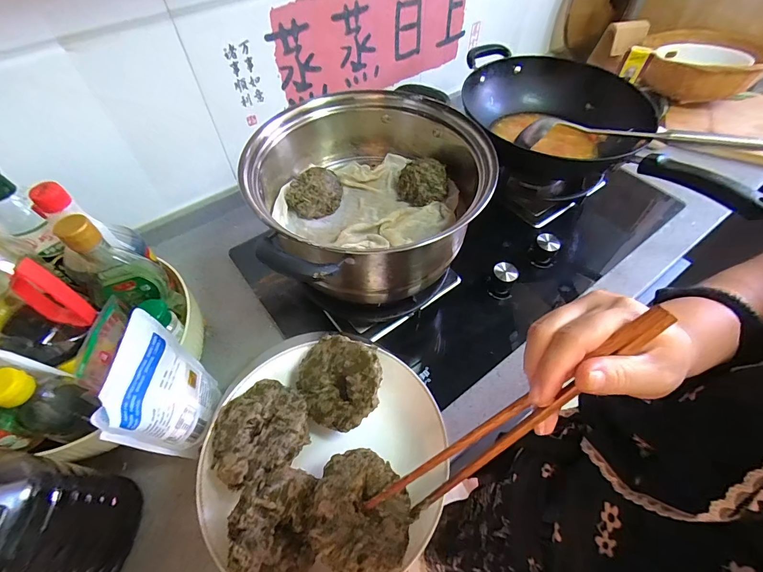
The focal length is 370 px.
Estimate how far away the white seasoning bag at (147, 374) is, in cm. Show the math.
Edges: (152, 316), (102, 439)
Actual span ≈ 14.6 cm
Span in the image = √((152 - 102)² + (439 - 316)²) = 133 px
Distance from the camera = focal length · actual span / span in the image = 370 · 14.6 / 133 = 40.6 cm
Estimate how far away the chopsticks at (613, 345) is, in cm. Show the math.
Edges: (372, 508), (655, 307)
Actual span ≈ 22.9 cm
Span in the image = √((655 - 372)² + (508 - 307)²) = 347 px
Distance from the camera = focal length · actual span / span in the image = 370 · 22.9 / 347 = 24.4 cm
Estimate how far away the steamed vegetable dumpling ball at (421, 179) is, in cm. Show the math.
Edges: (395, 182), (449, 182)
Actual span ≈ 7.4 cm
Span in the image = 449 - 395 = 54 px
Distance from the camera = focal length · actual span / span in the image = 370 · 7.4 / 54 = 50.7 cm
